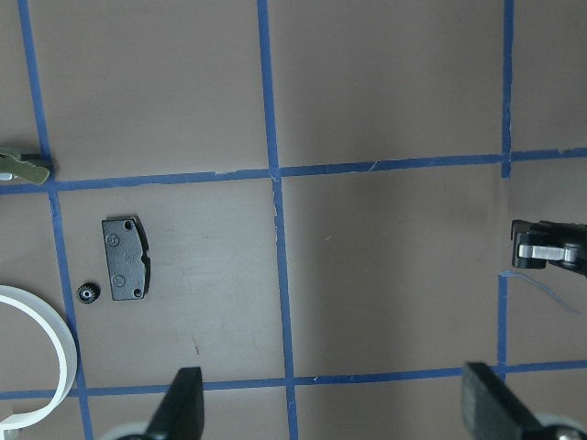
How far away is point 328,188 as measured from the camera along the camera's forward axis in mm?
451

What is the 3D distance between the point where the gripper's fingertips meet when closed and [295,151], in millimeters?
314

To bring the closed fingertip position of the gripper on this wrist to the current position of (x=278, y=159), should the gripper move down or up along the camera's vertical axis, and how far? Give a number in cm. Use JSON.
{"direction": "up", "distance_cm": 12.3}

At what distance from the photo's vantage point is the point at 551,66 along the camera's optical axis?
0.429 m

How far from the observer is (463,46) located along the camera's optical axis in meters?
0.427

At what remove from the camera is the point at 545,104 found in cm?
43.5

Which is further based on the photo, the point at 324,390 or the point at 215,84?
the point at 324,390

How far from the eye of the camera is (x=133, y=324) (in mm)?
478

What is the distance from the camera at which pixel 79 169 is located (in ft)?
1.476

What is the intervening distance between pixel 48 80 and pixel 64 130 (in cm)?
5.2

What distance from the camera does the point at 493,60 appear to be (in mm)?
429

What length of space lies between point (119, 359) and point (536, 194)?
49.3 cm

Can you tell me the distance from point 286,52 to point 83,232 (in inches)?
11.33

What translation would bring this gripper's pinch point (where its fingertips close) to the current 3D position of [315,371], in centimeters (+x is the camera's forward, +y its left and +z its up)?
(32.5, -0.9, -11.4)

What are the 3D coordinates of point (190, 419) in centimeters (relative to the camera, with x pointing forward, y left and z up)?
(12.9, 3.2, -6.0)

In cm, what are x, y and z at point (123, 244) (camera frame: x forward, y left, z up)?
(45.4, 18.4, -2.4)

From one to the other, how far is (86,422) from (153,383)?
0.096 meters

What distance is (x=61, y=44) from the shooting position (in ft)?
1.408

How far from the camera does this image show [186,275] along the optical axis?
1.535 ft

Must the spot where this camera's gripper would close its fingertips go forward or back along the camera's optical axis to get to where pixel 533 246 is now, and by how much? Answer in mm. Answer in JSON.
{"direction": "forward", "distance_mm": 179}

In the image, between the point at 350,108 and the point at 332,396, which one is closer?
the point at 350,108

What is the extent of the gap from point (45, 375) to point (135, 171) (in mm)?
262

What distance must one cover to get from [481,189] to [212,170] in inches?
11.25

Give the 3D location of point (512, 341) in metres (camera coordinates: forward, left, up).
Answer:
(0.477, -0.243, -0.135)

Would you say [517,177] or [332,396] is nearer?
[517,177]
